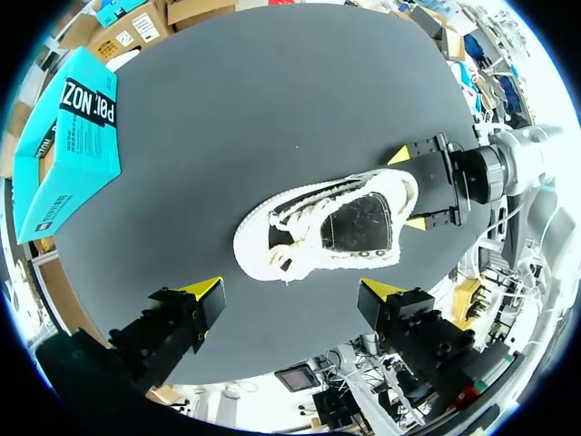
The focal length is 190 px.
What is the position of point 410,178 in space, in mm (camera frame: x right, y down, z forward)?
(170, -50, 235)

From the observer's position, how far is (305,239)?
18.0cm

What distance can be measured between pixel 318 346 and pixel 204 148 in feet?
1.250

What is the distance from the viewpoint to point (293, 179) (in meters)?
0.255

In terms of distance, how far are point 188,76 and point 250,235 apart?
0.882 feet

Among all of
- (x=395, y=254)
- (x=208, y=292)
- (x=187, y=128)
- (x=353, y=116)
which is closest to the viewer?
(x=208, y=292)

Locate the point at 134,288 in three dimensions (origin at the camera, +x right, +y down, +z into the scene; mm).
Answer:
(-273, 131, 229)

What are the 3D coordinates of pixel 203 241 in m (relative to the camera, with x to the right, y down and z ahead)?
(-0.122, 0.039, 0.244)

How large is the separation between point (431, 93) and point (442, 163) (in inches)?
6.67

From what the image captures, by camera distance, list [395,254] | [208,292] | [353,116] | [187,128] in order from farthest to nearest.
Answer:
[353,116], [187,128], [395,254], [208,292]

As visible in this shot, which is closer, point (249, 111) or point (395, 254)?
point (395, 254)

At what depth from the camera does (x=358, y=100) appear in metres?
0.259

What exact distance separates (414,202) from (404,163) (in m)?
0.082

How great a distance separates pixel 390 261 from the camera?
0.577 feet

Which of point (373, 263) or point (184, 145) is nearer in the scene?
point (373, 263)

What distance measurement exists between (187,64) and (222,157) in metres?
0.193

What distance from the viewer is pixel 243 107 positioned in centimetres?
23.5

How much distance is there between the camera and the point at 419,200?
294 mm

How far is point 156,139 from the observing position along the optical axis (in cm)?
21.8

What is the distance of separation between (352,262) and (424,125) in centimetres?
31.7

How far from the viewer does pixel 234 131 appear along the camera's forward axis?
0.776ft

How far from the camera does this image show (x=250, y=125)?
239 mm

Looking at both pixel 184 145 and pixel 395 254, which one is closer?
pixel 395 254
